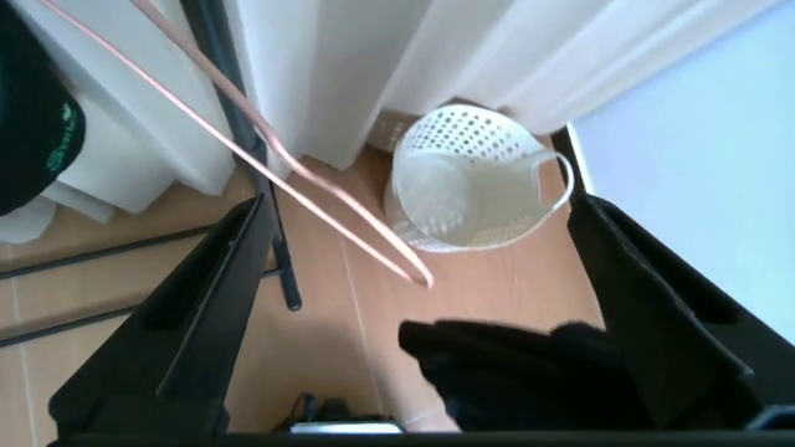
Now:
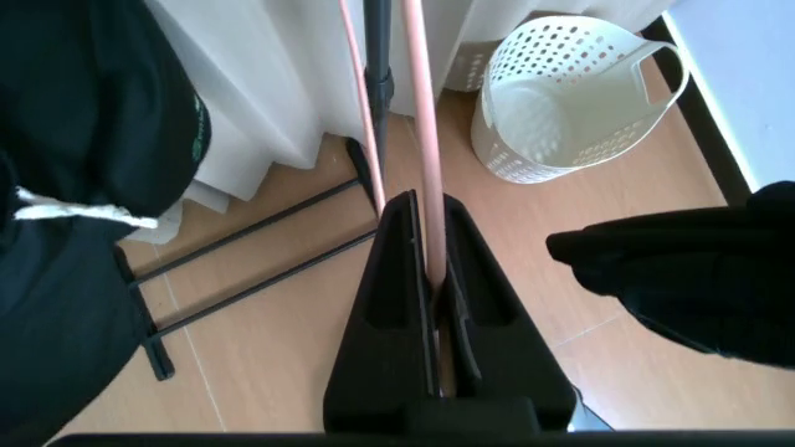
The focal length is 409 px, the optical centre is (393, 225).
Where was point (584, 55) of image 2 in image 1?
[495, 145]
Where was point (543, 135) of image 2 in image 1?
[451, 208]
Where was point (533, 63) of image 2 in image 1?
[451, 141]
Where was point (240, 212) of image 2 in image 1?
[126, 226]
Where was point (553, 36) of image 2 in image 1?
[470, 122]
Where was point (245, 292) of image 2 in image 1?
[109, 313]
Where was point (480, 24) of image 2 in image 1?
[402, 96]
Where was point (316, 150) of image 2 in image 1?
[224, 178]
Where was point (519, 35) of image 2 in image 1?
[439, 115]
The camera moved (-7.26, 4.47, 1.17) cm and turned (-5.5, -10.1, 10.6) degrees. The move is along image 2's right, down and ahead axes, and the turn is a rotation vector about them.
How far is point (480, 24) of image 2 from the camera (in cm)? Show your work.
Same point in image 1: (402, 96)
Lens distortion: small
Without the rotation = (402, 96) rotated by (5.5, 10.1, -10.6) degrees = (447, 43)
Disparity in x = 447 - 480 = -33 px
Pixels from centre = 447 - 393 = 54 px
Depth = (focal length * move right - pixels from centre * move ahead) / disparity = (409 * (-7.26) - 54 * 1.17) / (-33) = (-2969.34 - 63.18) / (-33) = -3032.52 / (-33) = 91.9 cm
